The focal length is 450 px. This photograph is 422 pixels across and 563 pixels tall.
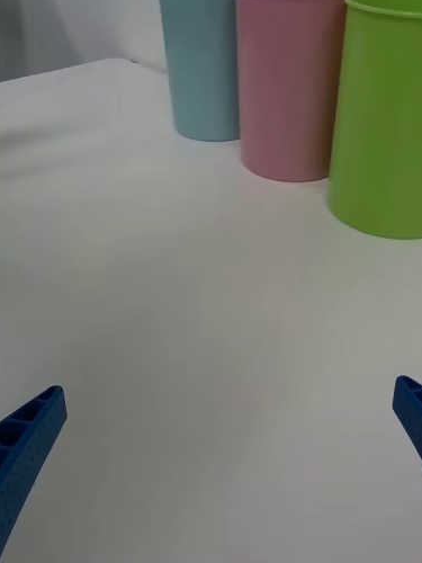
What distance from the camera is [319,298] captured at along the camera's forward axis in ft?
1.385

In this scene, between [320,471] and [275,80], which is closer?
[320,471]

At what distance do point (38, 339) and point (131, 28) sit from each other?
2.870 ft

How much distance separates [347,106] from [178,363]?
0.310m

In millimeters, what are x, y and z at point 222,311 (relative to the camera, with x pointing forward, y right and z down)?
(416, 11, 28)

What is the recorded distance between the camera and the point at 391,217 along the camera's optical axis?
47.2 cm

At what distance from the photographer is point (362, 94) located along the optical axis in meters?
0.419

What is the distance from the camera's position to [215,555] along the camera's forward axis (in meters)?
0.262

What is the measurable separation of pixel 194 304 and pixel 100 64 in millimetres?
891

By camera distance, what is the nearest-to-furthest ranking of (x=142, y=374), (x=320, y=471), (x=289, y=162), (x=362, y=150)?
(x=320, y=471)
(x=142, y=374)
(x=362, y=150)
(x=289, y=162)

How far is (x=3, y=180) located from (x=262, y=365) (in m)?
0.477

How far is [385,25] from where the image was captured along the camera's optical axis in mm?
365

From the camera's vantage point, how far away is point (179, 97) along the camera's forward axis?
683mm

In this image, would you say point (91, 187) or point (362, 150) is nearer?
point (362, 150)

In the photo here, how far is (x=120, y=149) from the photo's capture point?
696 millimetres

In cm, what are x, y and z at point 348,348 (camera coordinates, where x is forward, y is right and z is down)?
(37.4, 11.7, 5.7)

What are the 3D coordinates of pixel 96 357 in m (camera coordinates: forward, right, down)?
(0.380, -0.097, 0.064)

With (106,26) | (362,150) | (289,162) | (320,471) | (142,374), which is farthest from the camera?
(106,26)

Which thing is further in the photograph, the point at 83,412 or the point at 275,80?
the point at 275,80

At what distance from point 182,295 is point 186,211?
0.154 m

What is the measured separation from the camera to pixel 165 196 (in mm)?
580

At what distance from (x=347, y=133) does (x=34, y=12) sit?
133.5cm

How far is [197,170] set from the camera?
0.630m
